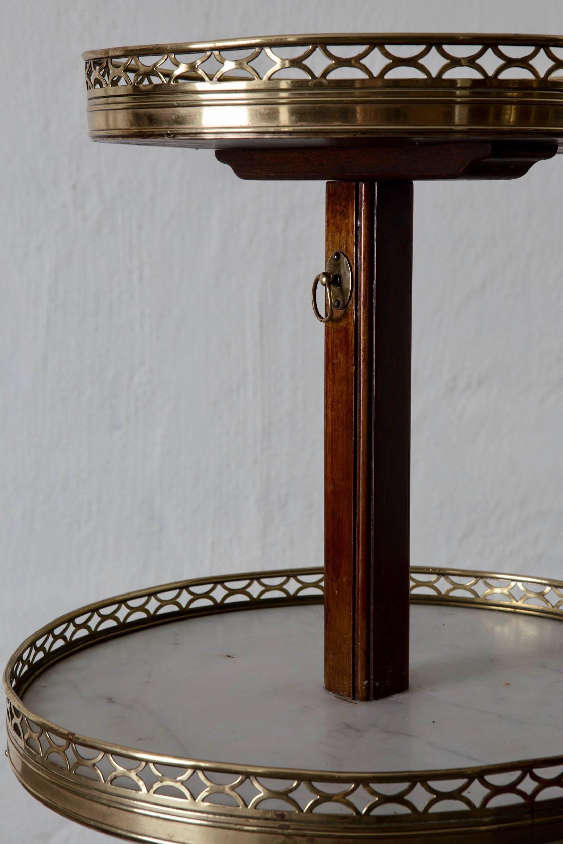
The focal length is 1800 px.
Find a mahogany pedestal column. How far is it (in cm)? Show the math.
Location: (372, 383)
Opposite edges: (355, 695), (385, 138)
Size in the image = √((385 - 355)² + (695 - 138)²) = 558 px
True size ≈ 33.5 cm
Distance from the camera = focal length × true size / size in the image = 1800 × 33.5 / 558 = 108.1 cm
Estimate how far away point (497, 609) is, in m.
1.27
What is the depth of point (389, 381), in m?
1.08
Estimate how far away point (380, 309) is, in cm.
107.0
